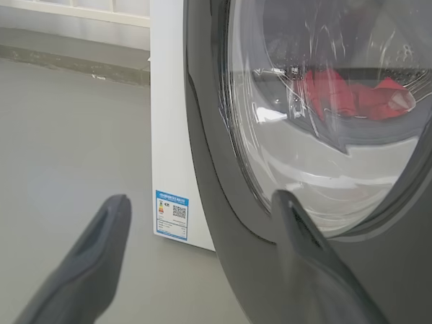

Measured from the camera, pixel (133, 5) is 45.6 inches away.
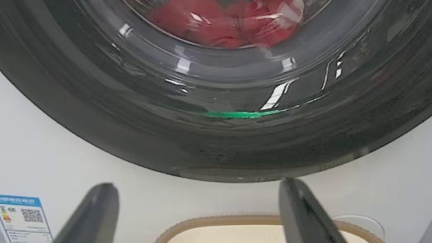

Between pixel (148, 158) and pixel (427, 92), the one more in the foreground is pixel (427, 92).
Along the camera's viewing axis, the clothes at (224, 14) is 16.5 inches out.
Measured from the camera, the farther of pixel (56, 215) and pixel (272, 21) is pixel (56, 215).
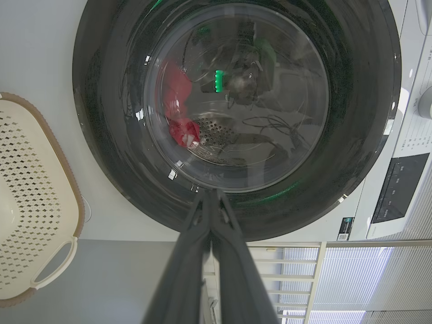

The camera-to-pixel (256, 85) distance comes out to 14.0 inches.
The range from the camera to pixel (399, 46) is 9.8 inches.
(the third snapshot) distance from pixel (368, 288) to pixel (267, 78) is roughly 80.5 inches
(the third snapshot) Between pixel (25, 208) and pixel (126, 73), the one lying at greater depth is pixel (25, 208).
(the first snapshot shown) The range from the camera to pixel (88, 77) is 49.9 inches.
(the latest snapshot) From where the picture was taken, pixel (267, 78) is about 13.6 inches away.
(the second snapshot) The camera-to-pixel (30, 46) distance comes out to 13.2 inches.
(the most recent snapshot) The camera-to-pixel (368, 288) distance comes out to 65.8 inches.
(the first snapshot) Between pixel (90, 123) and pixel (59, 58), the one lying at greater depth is pixel (59, 58).
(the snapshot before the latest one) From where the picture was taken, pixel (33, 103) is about 14.6 inches away.
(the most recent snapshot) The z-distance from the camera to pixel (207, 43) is 13.1 inches.
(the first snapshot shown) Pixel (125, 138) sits 38.8 inches from the camera.
